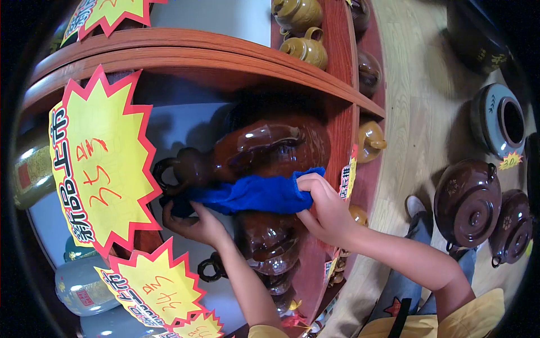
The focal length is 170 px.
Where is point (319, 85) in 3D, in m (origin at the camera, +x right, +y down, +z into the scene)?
(0.068, -0.149, 0.246)

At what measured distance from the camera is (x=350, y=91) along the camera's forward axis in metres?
0.343

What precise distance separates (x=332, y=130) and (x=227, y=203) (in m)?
0.323

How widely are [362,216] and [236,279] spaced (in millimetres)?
794

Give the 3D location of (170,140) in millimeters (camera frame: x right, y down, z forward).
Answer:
(-253, -88, 349)

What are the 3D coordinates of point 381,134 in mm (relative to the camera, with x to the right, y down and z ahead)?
(467, -197, 656)

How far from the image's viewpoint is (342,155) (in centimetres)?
43.2

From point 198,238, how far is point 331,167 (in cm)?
37.4

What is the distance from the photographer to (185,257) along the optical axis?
0.155 meters

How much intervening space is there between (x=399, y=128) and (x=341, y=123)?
1.736 ft

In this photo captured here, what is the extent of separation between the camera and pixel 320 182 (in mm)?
222

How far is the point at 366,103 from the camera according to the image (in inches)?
17.32

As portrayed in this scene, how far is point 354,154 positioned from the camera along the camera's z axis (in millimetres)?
430

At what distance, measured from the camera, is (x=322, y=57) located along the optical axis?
0.323 m

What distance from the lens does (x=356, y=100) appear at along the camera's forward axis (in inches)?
14.97

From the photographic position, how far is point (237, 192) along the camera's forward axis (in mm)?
284
